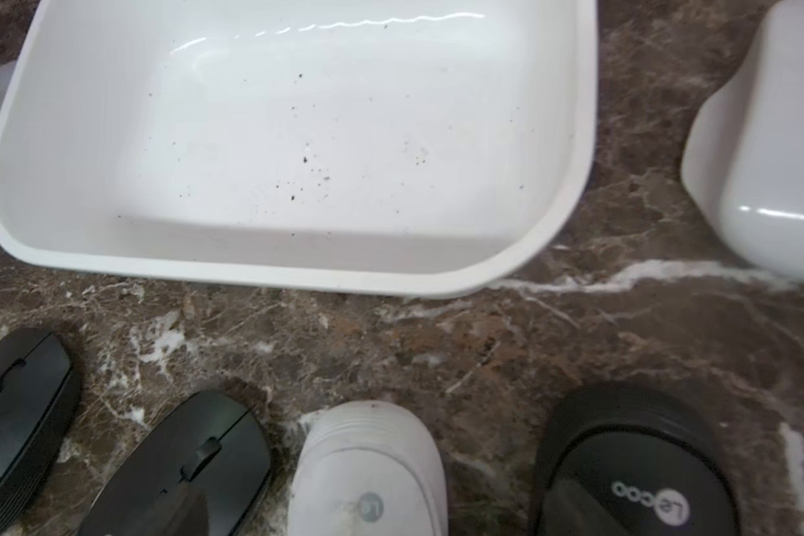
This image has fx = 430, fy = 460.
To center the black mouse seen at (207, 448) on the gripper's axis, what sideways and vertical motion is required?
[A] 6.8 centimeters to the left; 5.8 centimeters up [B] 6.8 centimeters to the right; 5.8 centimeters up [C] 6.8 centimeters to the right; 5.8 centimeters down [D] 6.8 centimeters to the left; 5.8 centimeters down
[D] 6.8 centimeters to the left; 5.8 centimeters down
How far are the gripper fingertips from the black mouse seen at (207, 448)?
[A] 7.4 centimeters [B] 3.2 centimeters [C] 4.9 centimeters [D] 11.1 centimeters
[D] 11.1 centimeters
